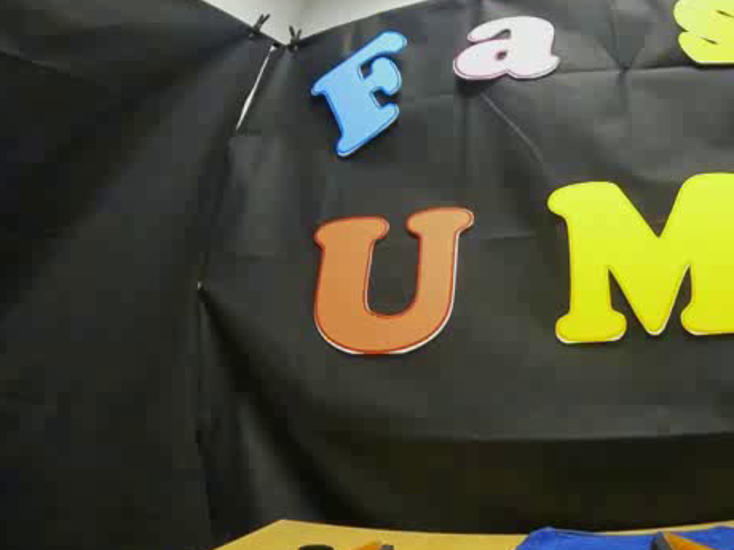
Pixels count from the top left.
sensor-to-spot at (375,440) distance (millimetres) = 743
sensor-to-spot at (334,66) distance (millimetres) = 1109
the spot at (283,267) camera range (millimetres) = 925
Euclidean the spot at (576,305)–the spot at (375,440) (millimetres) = 386
